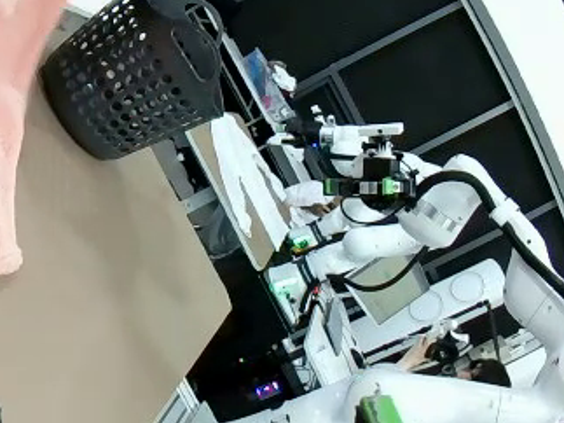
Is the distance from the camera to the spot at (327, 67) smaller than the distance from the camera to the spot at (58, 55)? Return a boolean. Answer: false
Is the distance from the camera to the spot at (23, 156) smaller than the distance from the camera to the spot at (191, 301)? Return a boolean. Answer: true
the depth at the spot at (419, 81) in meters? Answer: 4.33
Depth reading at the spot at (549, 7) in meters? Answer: 3.93
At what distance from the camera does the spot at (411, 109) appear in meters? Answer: 4.39
